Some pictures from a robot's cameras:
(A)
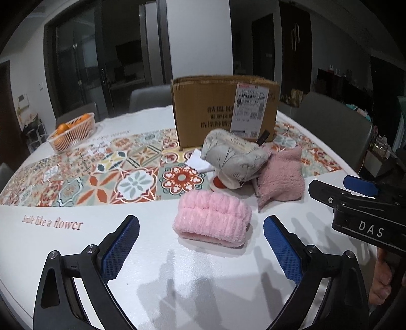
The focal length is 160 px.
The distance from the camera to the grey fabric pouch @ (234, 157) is 193 mm.
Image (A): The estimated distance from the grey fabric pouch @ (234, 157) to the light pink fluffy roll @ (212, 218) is 80 mm.
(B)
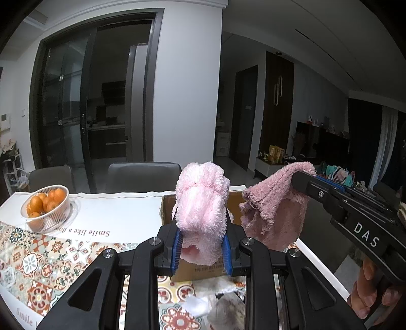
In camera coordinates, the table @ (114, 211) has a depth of 510 mm.
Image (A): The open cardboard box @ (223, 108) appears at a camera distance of 306 mm.
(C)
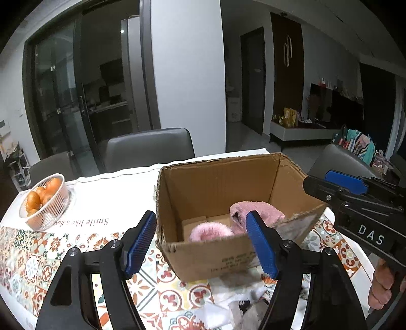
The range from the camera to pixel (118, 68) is 2411 mm.
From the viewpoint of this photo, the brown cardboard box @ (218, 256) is 168 mm away.
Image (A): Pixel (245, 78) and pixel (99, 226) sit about 500 mm from each other.
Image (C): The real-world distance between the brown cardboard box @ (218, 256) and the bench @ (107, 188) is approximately 463 mm.
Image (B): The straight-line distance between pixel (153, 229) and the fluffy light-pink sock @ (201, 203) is 423 mm.
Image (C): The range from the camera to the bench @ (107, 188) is 470 mm.
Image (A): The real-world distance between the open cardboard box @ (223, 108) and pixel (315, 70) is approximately 3010 mm.
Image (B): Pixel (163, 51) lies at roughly 1061 mm from the camera.
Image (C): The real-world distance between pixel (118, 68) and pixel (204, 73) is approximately 2606 mm.
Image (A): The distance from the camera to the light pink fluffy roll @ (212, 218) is 161 mm.
